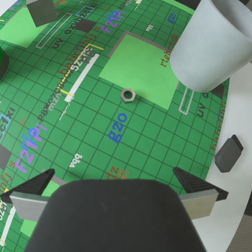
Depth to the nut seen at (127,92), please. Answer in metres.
0.154m
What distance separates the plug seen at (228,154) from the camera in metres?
0.150m
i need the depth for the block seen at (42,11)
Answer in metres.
0.144m
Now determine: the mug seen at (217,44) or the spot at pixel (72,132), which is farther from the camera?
the spot at pixel (72,132)
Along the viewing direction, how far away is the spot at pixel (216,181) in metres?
0.153m
